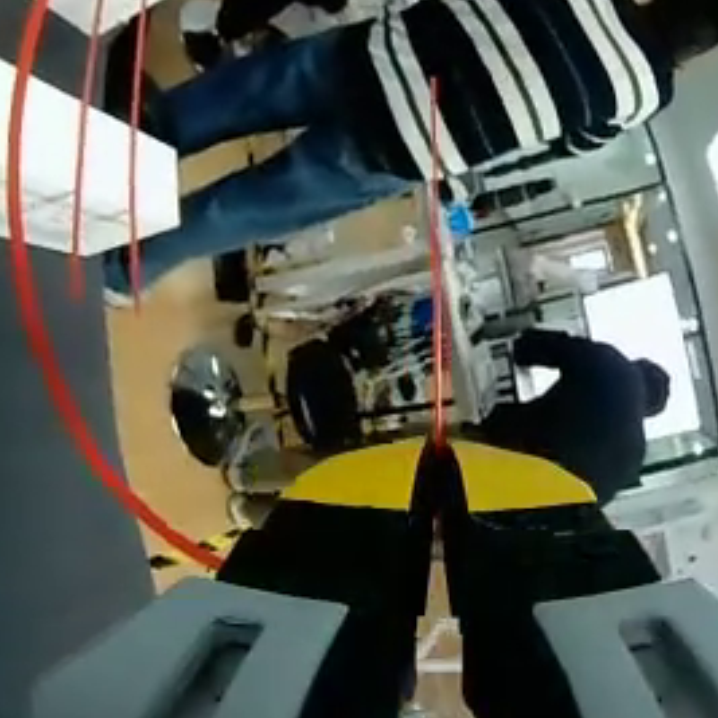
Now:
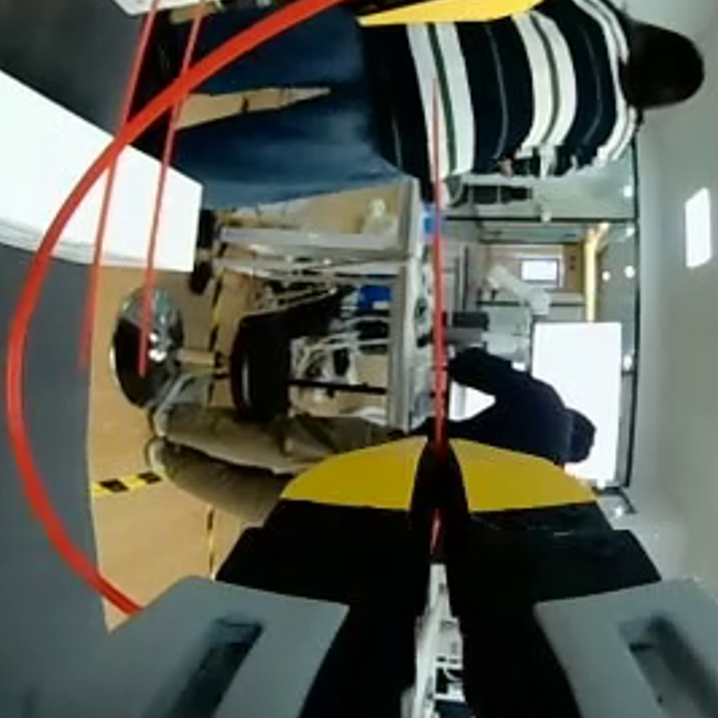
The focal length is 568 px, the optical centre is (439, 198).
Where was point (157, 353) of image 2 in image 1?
[217, 410]
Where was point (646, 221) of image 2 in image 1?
[674, 180]
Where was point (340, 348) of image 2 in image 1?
[402, 374]
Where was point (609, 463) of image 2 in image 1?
[692, 424]
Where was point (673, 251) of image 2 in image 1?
[708, 201]
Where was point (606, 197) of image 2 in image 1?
[631, 169]
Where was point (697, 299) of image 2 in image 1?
out of view
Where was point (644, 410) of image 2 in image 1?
out of view
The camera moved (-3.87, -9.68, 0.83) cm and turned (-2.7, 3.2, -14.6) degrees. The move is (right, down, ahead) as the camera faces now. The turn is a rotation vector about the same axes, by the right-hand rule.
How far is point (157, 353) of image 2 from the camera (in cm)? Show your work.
Match in image 1: (217, 410)
Lens distortion: too large to triangulate
Estimated depth ~ 147.9 cm
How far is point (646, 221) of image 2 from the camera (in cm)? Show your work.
Match in image 1: (674, 180)
Lens distortion: too large to triangulate
Estimated depth ~ 547.5 cm
